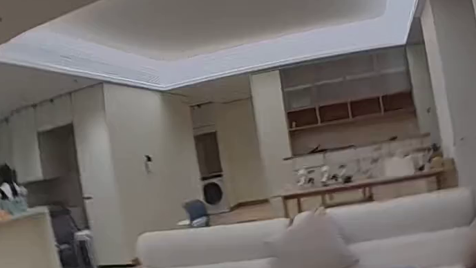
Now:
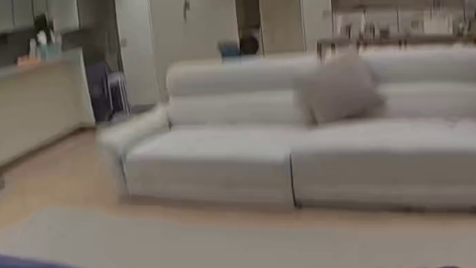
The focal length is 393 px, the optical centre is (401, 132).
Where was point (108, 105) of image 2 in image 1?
[76, 262]
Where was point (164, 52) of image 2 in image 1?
[130, 209]
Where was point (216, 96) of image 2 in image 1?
[189, 264]
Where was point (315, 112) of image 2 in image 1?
out of view
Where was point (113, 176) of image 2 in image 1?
out of view
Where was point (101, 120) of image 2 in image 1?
out of view
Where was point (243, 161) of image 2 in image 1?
out of view
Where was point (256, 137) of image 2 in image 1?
out of view
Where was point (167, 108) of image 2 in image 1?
out of view
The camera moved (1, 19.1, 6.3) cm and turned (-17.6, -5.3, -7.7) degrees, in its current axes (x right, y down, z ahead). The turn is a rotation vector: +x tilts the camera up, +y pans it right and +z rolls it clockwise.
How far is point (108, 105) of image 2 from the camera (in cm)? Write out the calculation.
Match in image 1: (76, 262)
Lens distortion: too large to triangulate
Estimated depth ≈ 432.7 cm
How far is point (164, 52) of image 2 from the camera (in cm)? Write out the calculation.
Match in image 1: (130, 209)
Lens distortion: too large to triangulate
Estimated depth ≈ 457.0 cm
